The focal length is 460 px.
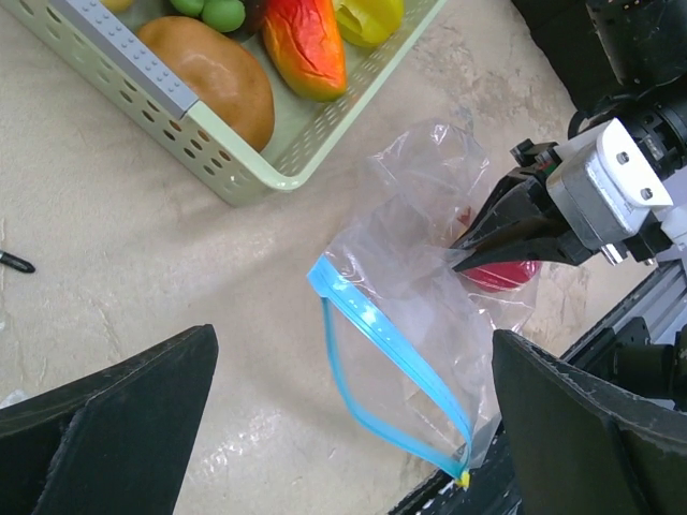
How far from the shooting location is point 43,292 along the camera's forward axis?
9.90 inches

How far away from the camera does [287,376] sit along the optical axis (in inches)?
12.48

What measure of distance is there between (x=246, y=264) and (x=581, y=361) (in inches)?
16.04

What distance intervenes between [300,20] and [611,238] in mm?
238

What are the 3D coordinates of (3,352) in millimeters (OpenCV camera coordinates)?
(-167, 47, 238)

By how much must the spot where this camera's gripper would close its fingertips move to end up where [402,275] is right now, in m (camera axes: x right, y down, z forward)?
(0.045, -0.011, 0.229)

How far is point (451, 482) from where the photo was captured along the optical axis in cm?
37.7

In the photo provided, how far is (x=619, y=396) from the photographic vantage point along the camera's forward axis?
0.09 m

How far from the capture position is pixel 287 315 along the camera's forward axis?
0.33 metres

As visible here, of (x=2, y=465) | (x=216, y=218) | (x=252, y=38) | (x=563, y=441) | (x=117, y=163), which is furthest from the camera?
(x=252, y=38)

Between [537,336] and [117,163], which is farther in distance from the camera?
[537,336]

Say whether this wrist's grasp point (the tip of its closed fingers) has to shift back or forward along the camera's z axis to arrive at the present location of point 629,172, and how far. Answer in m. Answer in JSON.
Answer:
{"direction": "forward", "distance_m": 0.064}

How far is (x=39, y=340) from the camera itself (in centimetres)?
24.7

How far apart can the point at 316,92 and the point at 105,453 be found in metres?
0.29

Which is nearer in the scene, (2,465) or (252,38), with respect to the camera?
(2,465)

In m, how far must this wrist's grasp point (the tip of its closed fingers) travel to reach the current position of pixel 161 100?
0.15

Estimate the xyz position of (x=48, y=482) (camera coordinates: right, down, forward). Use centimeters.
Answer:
(-4.6, 3.5, 7.5)

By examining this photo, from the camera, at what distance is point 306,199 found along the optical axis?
34.9 cm

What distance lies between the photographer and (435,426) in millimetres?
381

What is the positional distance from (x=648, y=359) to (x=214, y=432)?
46.9cm

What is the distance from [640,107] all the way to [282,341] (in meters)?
0.27

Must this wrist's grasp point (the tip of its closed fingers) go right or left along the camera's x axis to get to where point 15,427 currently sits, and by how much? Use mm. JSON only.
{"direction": "left", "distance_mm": 53}

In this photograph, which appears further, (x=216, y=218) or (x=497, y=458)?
(x=497, y=458)

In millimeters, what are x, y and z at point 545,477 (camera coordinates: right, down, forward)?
(44, 48, 98)

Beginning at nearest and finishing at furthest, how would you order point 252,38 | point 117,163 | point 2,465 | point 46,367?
point 2,465
point 46,367
point 117,163
point 252,38

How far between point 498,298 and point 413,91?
0.21m

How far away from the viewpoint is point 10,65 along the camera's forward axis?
261mm
